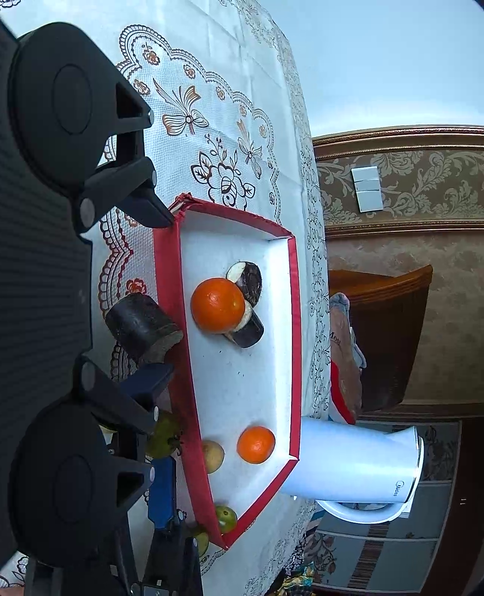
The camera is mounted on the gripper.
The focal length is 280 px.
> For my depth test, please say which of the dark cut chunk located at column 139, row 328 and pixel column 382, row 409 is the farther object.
Pixel column 382, row 409
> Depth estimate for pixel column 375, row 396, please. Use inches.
80.4 inches
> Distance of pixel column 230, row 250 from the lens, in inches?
10.5 inches
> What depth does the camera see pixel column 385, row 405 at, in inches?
87.1 inches
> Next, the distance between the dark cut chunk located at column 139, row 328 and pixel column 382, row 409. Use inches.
114.8 inches
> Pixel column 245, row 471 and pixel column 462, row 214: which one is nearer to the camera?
Pixel column 245, row 471
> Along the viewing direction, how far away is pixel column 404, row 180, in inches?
29.5 inches
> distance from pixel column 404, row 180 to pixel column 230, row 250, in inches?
32.1 inches
